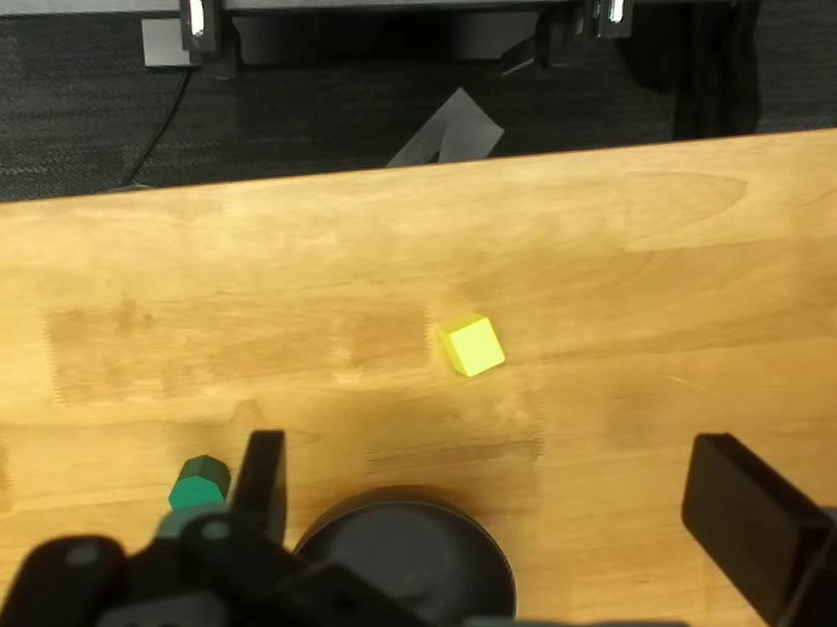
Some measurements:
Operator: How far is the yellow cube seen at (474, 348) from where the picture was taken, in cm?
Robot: 52.0 centimetres.
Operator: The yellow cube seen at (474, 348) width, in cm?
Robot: 3.7 centimetres.
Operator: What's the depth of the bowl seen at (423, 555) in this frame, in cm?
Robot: 58.8 centimetres.
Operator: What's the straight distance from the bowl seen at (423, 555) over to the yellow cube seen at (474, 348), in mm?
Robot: 177 millimetres.
